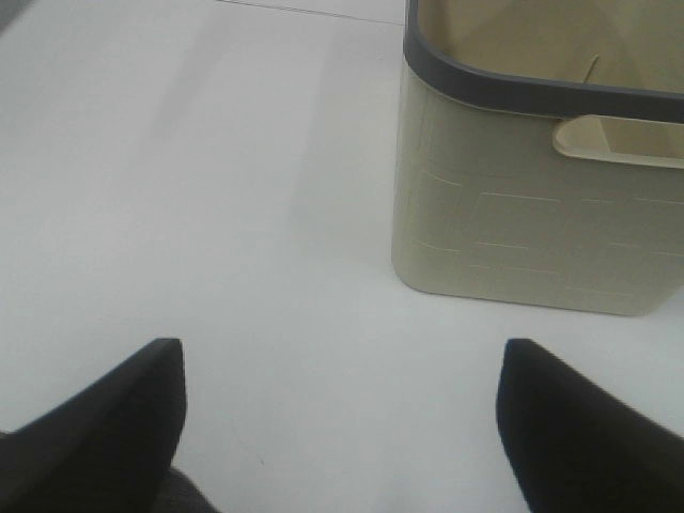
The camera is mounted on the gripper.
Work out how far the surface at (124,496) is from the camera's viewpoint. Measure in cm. The distance from the camera to the surface at (124,496) is 9.0 centimeters.
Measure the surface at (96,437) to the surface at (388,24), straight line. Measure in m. A straight line from the surface at (96,437) to the surface at (388,24) would be 0.694 meters long.
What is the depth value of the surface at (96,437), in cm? The distance between the lens and the surface at (96,437) is 8.0 centimeters.
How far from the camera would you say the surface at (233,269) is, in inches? The surface at (233,269) sits 17.2 inches from the camera.
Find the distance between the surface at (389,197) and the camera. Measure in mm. Measured from the camera, the surface at (389,197) is 498 millimeters away.
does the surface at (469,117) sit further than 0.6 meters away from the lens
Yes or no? No.
